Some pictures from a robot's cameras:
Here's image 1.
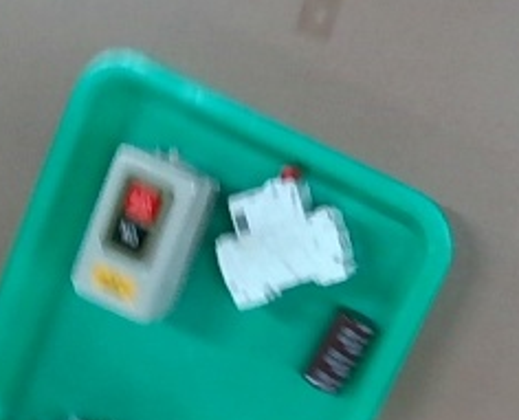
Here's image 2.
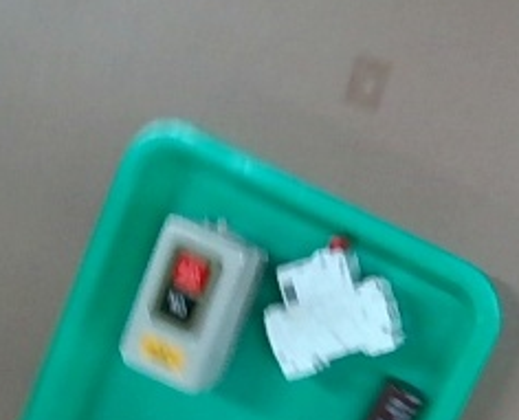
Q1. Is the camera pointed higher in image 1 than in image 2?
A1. no

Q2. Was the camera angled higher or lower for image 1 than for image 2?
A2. lower

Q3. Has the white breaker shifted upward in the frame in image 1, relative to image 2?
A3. yes

